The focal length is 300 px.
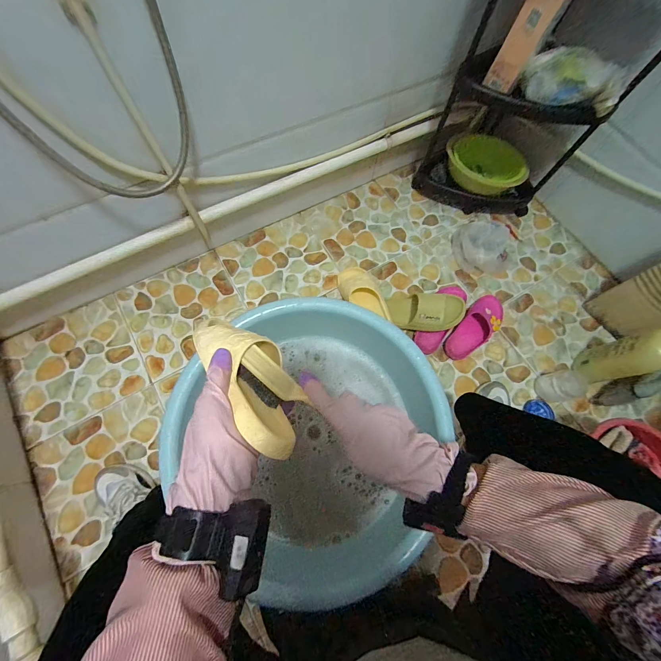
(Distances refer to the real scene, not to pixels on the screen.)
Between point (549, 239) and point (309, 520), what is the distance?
3.487 ft

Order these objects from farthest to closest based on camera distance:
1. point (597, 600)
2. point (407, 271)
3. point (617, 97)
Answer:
point (407, 271) → point (617, 97) → point (597, 600)

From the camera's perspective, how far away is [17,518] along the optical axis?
621 mm

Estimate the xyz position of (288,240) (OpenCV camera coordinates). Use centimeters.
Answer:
(-13.2, -28.4, 94.2)

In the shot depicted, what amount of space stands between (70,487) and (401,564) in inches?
29.52

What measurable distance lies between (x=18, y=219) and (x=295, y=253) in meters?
0.60

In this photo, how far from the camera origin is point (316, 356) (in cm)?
59.8

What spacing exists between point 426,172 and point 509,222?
317 millimetres

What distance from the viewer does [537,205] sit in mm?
1000

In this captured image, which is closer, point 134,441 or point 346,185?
point 134,441

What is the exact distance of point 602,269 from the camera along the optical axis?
0.91 metres

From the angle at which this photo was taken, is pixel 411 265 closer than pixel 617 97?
No

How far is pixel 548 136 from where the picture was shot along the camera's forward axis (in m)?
0.79

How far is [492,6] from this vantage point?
0.56 metres

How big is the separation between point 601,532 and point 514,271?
843 millimetres

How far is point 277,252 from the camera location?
926 mm

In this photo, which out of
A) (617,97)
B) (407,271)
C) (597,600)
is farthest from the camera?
(407,271)

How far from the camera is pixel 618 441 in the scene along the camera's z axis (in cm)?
59.9

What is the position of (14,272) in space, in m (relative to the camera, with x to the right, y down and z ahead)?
(-0.689, -0.127, 0.652)

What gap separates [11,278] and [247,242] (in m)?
0.54

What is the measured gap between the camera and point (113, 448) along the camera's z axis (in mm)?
722

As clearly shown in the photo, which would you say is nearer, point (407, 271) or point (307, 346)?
point (307, 346)

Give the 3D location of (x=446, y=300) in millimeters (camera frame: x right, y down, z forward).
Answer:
(303, -78, 782)
